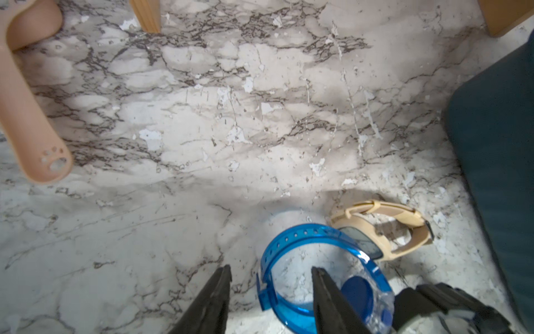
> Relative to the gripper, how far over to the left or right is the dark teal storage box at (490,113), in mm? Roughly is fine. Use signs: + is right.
+167
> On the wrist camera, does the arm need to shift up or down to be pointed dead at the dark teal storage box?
up
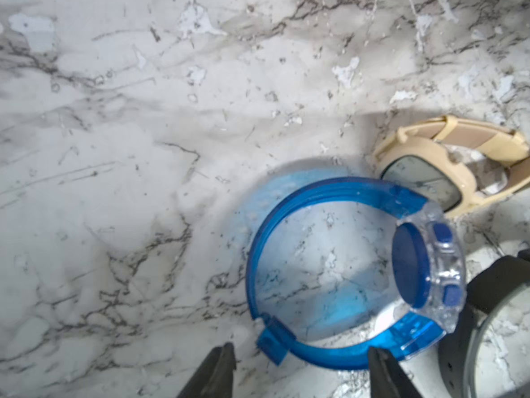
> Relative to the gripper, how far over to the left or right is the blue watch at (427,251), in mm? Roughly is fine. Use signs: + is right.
+43
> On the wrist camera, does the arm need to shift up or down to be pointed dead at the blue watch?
up
